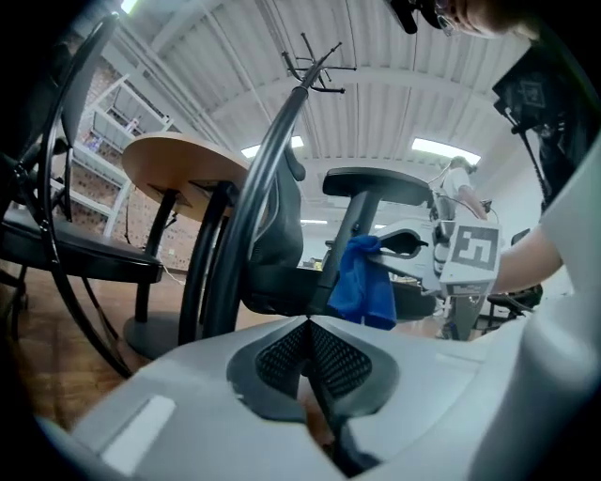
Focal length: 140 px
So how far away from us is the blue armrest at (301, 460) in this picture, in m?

I can't see the blue armrest here.

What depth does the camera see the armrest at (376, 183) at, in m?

0.27 metres from the camera.

